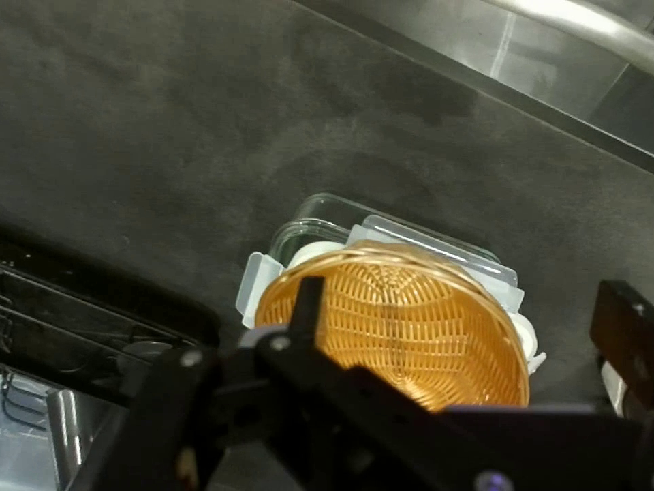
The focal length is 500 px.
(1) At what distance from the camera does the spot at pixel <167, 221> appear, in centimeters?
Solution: The spot at pixel <167, 221> sits about 41.4 centimeters away.
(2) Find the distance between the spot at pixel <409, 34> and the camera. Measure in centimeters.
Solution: About 29.7 centimeters.
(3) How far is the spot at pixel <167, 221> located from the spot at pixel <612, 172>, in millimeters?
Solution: Around 332 millimeters, point to point.
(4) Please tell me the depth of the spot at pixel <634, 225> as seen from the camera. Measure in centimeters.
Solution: It's 33.9 centimeters away.
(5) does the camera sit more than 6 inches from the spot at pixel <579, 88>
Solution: Yep
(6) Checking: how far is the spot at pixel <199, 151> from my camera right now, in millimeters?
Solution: Approximately 367 millimeters.
